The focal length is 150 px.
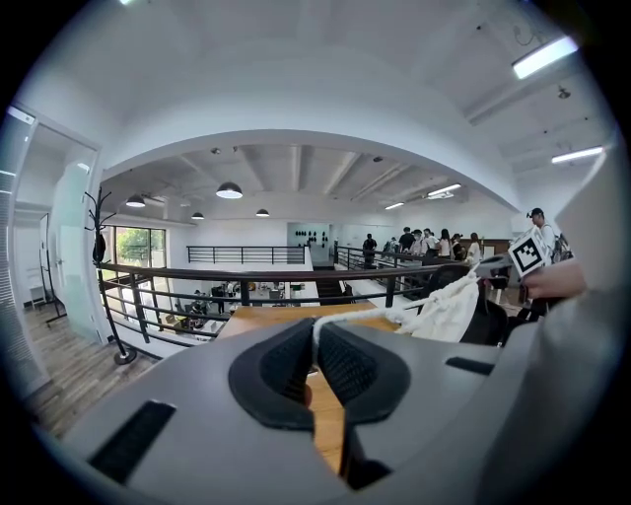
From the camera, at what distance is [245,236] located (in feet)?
21.039

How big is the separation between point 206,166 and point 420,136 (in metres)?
4.995

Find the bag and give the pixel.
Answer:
[450, 308]

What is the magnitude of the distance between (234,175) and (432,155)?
5.221 metres

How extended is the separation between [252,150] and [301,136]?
3.095 m

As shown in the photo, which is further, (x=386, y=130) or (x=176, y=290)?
(x=176, y=290)

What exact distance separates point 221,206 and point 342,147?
21.356 feet

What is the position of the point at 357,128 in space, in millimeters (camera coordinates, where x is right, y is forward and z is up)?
(402, 1069, 1048)

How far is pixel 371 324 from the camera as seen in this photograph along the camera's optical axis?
2.595 ft

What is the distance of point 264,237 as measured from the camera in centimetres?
656.2

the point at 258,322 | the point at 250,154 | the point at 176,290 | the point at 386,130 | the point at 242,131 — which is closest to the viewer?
the point at 258,322

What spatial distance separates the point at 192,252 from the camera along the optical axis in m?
6.029

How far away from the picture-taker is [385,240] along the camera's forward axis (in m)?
6.941

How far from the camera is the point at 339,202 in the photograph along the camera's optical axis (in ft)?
22.309

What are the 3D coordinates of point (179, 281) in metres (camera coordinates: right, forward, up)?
(-5.851, 5.225, -1.517)

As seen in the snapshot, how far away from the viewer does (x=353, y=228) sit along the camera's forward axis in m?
7.020

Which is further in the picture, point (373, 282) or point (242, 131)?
point (373, 282)

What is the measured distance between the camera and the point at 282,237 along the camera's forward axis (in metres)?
6.685

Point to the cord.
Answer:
[341, 318]
